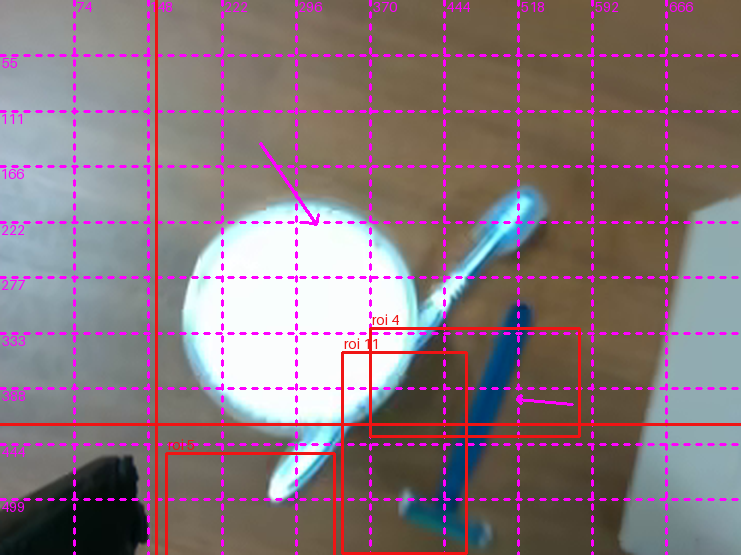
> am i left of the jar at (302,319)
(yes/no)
no
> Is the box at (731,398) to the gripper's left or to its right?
right
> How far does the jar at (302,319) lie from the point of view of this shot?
23.4 centimetres
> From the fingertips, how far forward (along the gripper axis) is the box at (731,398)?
15.9 centimetres
